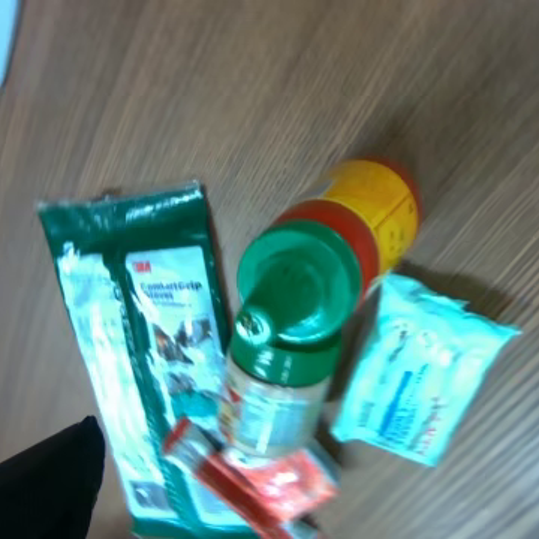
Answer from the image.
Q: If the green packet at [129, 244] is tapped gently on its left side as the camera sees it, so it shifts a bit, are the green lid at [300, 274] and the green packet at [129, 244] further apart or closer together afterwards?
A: closer together
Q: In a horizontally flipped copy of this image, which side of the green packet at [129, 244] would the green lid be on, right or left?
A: left
